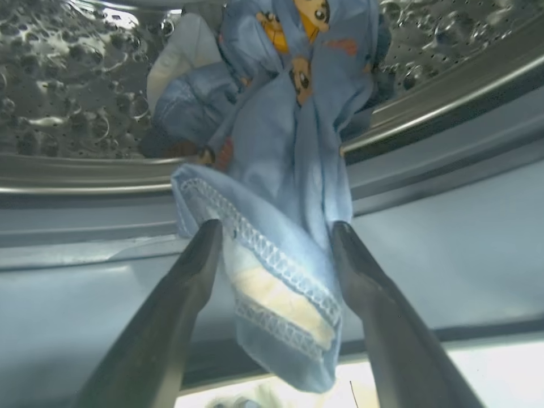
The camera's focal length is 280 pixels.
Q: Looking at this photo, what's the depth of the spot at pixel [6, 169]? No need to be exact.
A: ~13 cm.
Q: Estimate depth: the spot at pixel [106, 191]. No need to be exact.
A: ~14 cm.
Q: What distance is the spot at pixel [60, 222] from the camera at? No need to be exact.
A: ~13 cm.
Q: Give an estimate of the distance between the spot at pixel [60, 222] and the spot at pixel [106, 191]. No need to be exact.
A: ~2 cm.
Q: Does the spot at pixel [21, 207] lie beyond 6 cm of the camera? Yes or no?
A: Yes.
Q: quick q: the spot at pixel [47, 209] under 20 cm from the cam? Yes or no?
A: Yes.
